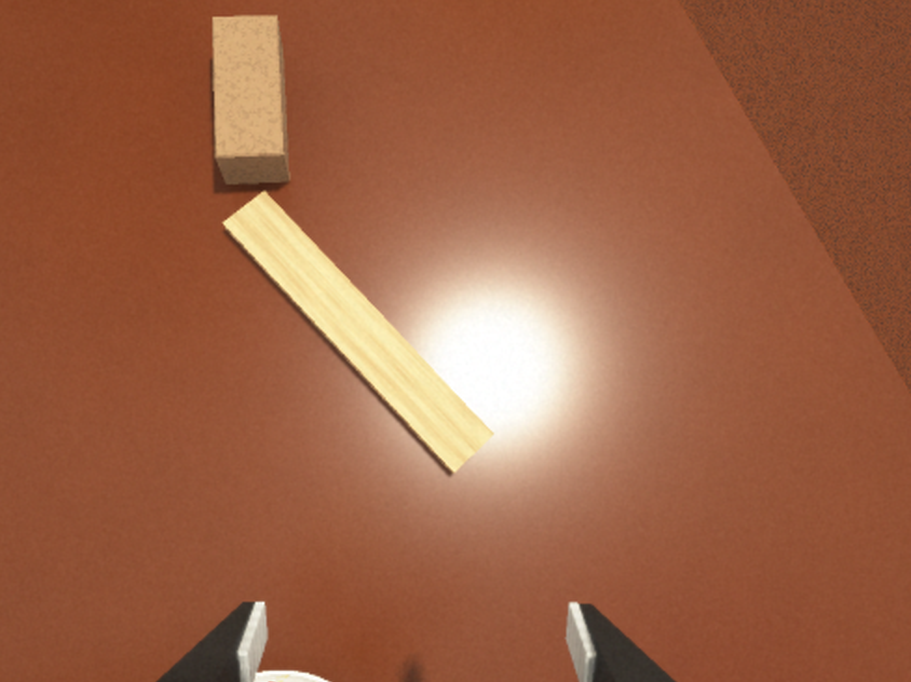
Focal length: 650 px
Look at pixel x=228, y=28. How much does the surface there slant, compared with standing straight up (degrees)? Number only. 90
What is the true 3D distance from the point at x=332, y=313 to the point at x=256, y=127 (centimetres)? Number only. 8.4
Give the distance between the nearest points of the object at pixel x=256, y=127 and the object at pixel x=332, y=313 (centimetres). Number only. 0.7
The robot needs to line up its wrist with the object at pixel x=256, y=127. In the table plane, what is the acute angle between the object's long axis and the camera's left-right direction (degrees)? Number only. 84
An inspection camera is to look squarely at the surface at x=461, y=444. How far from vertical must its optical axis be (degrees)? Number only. 0
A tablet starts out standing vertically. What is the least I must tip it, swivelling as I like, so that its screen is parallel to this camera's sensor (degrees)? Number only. 73
